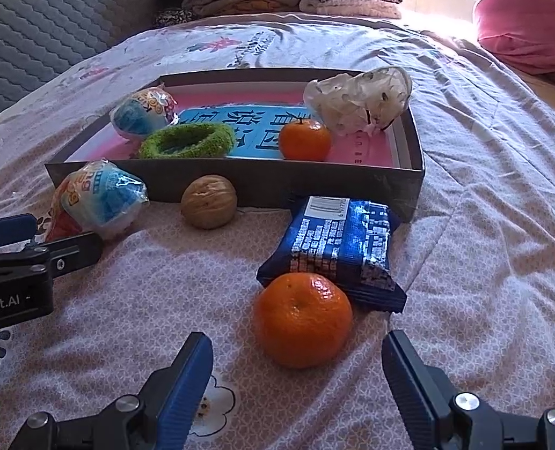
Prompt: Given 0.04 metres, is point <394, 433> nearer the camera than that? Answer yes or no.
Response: No.

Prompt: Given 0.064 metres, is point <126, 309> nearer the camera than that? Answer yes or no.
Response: No.

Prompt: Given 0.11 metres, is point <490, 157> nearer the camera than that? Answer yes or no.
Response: No.

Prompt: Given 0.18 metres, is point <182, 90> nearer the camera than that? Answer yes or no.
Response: No.

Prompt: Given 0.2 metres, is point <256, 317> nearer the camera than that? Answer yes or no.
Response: Yes.

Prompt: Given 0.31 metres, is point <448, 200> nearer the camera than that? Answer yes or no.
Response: Yes.

